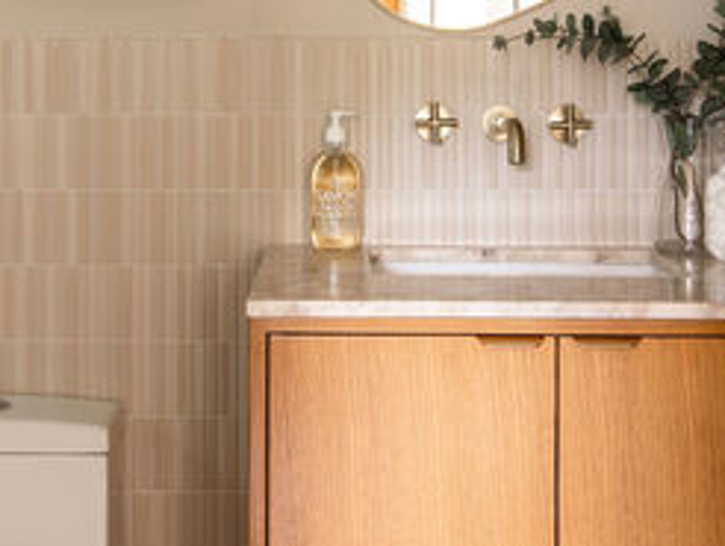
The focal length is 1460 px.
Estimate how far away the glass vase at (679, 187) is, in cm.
209.6
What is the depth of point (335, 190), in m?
2.125
